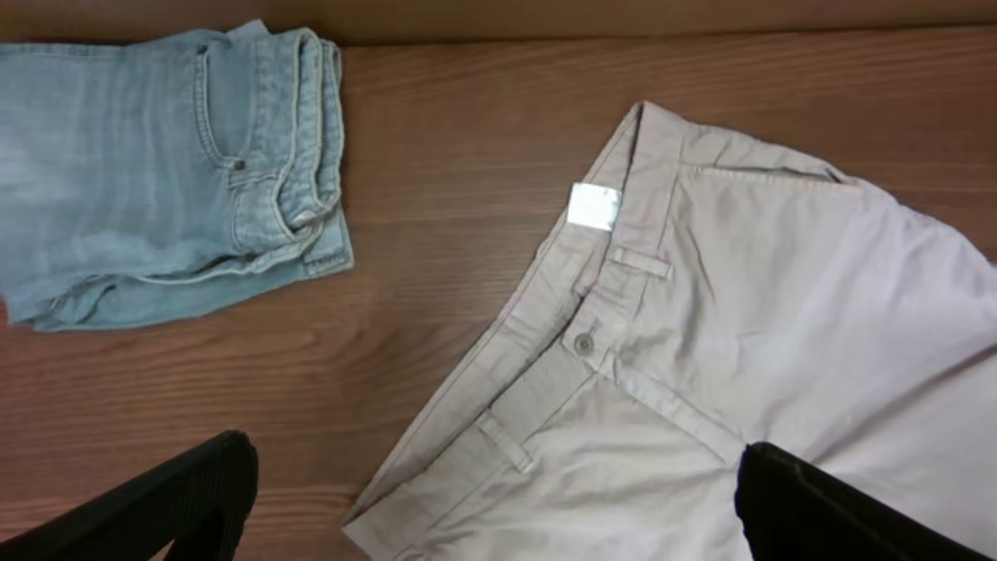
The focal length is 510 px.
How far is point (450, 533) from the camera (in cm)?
39.4
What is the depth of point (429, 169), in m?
0.446
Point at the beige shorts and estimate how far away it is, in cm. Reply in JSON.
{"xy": [773, 312], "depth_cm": 43.6}
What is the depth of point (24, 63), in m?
0.406
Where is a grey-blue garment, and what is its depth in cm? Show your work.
Position in the image: (172, 134)
Opposite edges: (161, 41), (179, 316)
Span in the image = √((179 − 161)² + (316 − 41)²) = 276 px
Physical span ≈ 23.1 cm
Distance from the camera = focal length × physical span / span in the image = 510 × 23.1 / 276 = 42.7 cm
